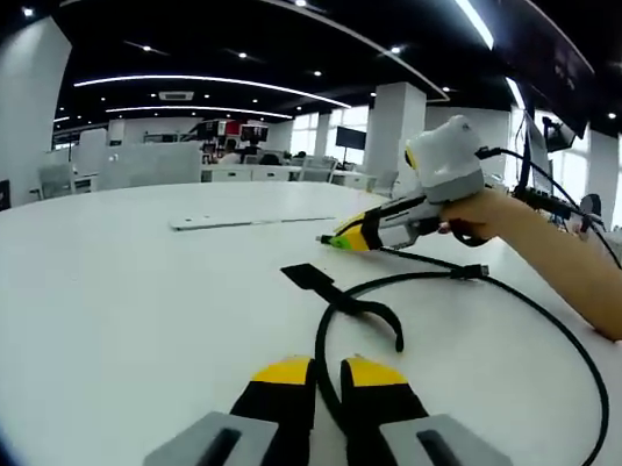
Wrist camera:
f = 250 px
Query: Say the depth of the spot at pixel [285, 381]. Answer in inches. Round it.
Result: 3 in.
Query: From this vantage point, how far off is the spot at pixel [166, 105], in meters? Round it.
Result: 5.02 m.
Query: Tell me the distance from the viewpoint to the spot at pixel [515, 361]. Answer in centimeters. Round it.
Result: 11 cm.
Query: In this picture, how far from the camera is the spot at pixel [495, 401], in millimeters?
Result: 85 mm.
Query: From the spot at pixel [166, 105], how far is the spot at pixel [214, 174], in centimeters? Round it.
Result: 492 cm.
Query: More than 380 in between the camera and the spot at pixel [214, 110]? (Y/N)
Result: N.
